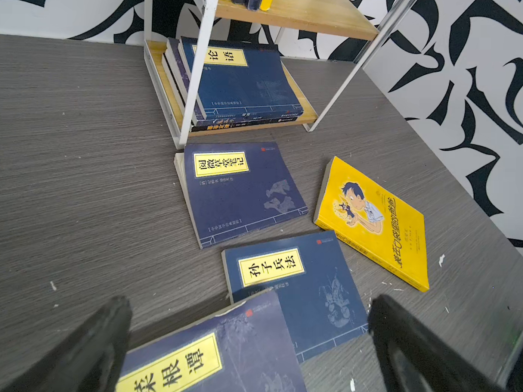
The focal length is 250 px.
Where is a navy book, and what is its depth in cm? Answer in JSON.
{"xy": [241, 192], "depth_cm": 37.3}
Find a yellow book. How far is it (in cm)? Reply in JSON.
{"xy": [373, 220], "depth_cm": 44.2}
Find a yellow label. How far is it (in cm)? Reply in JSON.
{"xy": [188, 365], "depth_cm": 23.6}
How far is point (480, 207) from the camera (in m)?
0.630
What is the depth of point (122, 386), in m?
0.212
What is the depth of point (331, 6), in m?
0.357
